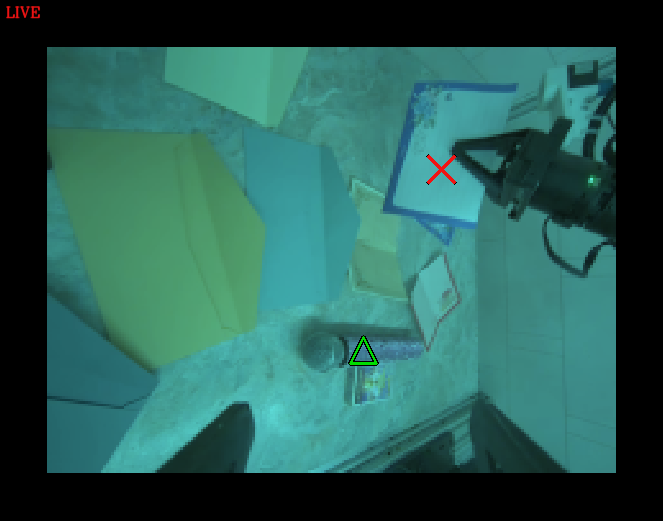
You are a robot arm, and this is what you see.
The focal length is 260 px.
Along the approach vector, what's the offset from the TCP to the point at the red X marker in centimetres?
26.5 centimetres
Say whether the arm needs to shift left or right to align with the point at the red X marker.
Right
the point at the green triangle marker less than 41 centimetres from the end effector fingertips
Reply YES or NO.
YES
